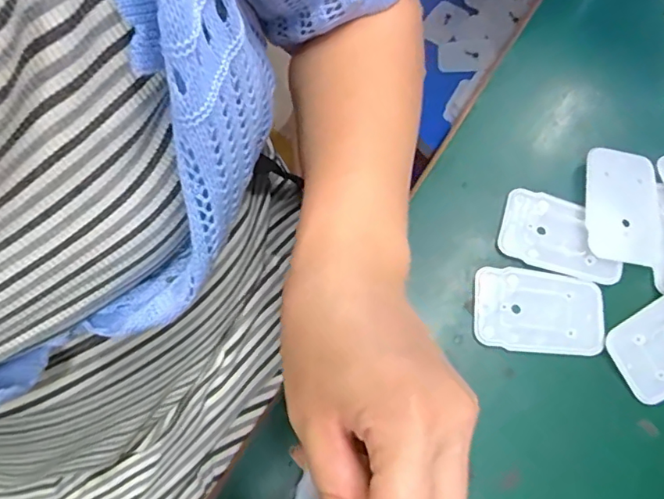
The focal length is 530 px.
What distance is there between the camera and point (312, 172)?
23.4 cm

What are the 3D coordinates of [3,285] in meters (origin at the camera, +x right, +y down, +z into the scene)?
(-0.121, 0.013, 0.196)

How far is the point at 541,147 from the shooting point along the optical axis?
0.431m

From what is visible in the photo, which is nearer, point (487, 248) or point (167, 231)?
point (167, 231)

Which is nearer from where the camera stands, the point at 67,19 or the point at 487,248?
the point at 67,19

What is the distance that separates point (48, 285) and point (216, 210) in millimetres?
72

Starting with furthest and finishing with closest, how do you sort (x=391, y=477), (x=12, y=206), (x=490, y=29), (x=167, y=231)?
(x=490, y=29) → (x=167, y=231) → (x=12, y=206) → (x=391, y=477)

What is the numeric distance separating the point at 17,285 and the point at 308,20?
0.578ft

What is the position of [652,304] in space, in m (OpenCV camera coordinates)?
(0.177, 0.030, 0.293)

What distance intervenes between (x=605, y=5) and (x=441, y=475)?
0.361 metres

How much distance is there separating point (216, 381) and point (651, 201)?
0.973 feet

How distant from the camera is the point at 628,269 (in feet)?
0.972

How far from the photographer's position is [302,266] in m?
0.210

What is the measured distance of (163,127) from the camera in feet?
0.676

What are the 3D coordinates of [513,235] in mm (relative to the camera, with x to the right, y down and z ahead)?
(105, -8, 305)

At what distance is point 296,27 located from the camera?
26.7 centimetres

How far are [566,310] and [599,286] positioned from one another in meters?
0.024

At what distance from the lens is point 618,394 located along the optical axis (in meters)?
0.279

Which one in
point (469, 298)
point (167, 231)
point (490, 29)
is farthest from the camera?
point (490, 29)

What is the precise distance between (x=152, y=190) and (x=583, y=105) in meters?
0.328

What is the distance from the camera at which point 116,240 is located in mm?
215

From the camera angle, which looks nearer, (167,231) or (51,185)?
(51,185)

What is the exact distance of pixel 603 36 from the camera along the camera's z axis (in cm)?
37.4
